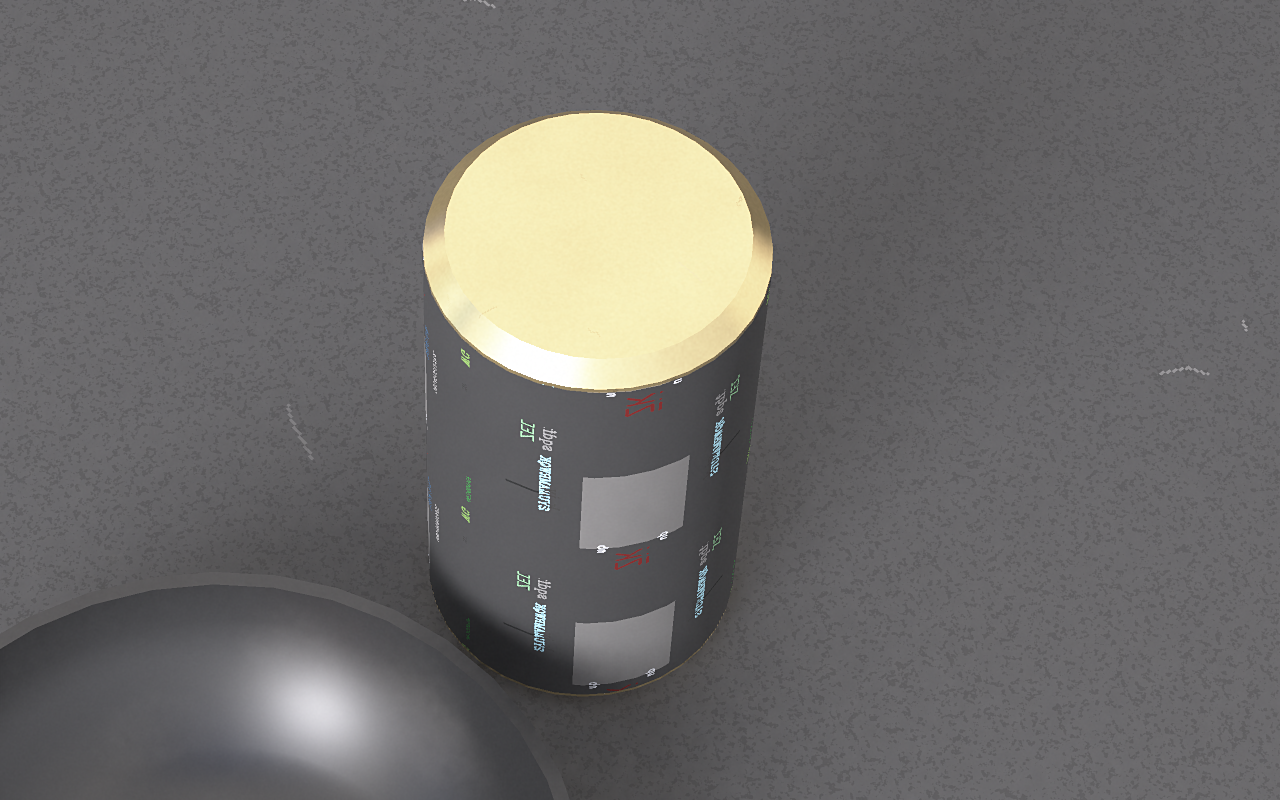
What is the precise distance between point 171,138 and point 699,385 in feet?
0.71

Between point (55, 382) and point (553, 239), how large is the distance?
0.563ft

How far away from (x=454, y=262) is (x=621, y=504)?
60 millimetres

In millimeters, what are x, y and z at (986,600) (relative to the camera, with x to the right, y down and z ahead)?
(76, 44, 720)

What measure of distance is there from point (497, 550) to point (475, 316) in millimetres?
69

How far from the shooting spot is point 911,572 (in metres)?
0.72

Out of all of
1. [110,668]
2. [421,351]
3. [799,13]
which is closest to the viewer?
[110,668]

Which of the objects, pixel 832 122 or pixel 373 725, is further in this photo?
pixel 832 122

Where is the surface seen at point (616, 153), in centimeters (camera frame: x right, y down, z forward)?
(-0.4, -4.7, 63.0)

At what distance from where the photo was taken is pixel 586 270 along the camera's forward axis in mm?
614

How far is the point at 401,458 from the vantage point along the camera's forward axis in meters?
0.73

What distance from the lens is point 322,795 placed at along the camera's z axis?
0.68m

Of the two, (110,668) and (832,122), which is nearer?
(110,668)

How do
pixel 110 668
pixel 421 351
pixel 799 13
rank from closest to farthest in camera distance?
pixel 110 668, pixel 421 351, pixel 799 13

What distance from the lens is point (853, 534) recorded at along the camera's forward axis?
2.390 ft

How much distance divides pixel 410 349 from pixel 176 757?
4.68 inches

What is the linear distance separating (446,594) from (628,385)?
0.354 feet

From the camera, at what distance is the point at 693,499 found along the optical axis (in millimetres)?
647

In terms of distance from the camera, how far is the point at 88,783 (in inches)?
26.61

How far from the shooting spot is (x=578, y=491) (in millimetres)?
632

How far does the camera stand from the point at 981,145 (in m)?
0.79

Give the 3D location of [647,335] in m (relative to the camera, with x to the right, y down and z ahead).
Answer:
(0.001, -0.012, 0.606)
